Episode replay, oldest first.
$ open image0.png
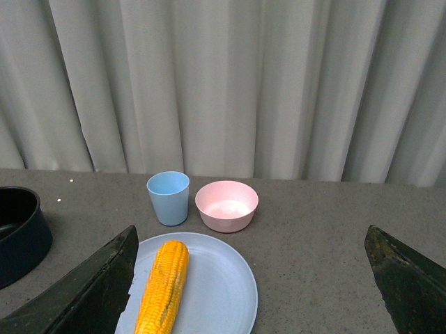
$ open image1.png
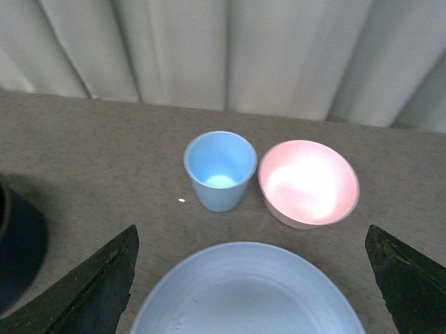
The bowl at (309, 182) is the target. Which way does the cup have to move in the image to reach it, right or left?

Right

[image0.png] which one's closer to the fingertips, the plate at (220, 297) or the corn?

The corn

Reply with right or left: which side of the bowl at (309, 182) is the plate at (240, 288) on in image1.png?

Left

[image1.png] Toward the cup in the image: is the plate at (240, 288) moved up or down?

Up

